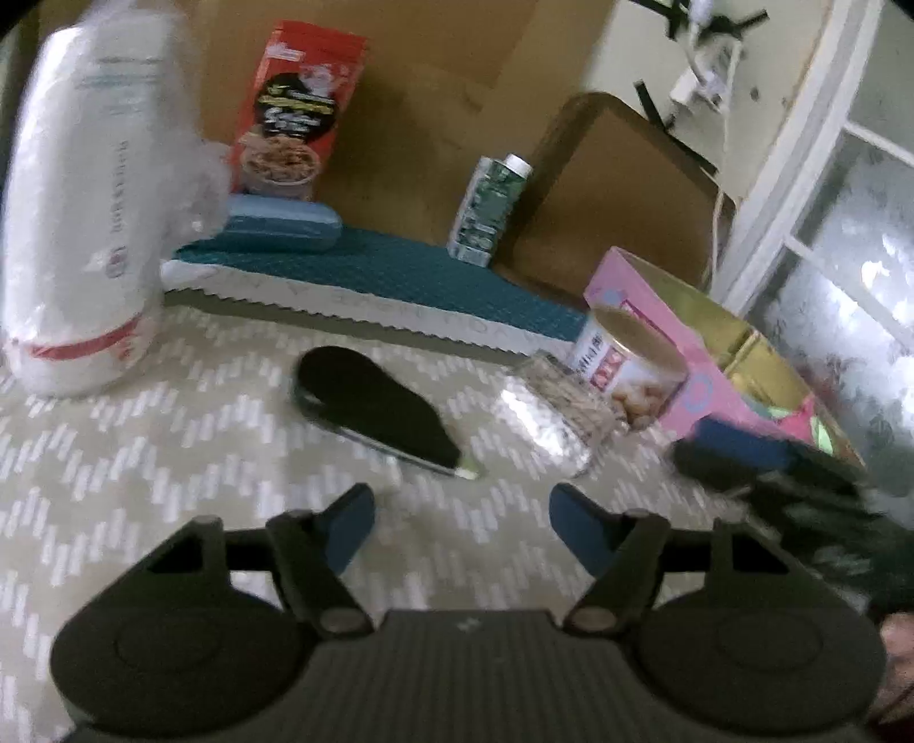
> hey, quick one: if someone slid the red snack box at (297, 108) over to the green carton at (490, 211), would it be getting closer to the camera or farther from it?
farther
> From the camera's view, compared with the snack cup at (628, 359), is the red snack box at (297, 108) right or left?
left
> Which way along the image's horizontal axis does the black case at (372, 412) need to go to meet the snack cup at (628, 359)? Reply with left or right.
right
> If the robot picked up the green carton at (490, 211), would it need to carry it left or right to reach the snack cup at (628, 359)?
right
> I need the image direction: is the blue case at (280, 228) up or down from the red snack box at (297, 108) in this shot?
down
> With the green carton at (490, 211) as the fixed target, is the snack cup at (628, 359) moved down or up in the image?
up
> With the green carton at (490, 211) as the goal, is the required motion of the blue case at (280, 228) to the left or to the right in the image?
right
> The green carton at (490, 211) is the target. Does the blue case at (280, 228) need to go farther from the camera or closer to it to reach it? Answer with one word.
farther
